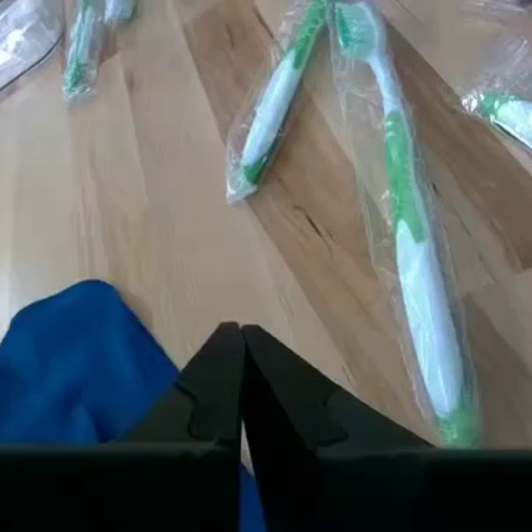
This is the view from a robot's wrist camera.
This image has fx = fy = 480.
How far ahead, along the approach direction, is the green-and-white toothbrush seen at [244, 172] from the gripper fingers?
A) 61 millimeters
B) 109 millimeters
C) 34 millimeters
B)
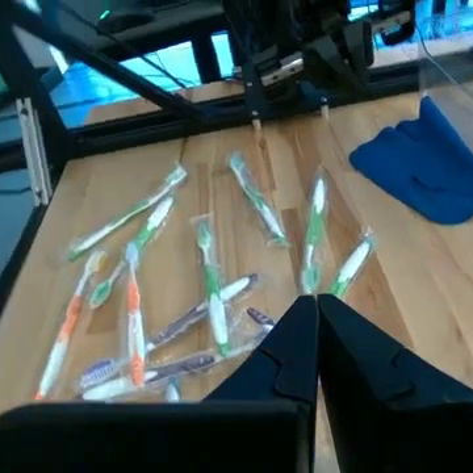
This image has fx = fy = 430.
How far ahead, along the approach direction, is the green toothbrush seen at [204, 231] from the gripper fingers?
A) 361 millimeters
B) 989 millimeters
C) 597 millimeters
A)
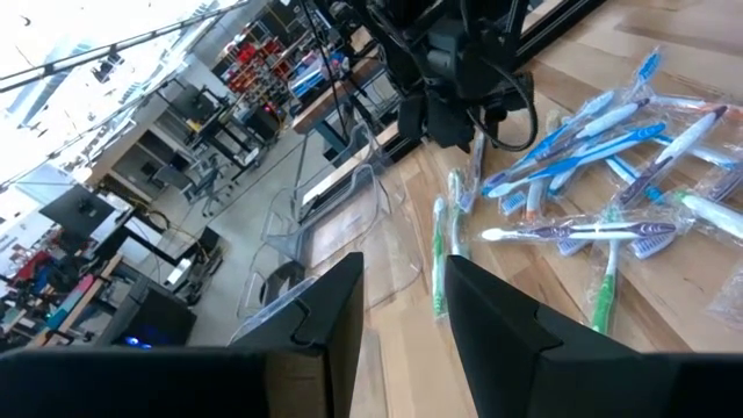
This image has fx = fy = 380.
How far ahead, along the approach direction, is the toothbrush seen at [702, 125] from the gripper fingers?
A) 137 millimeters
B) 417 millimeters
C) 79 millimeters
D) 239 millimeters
D)
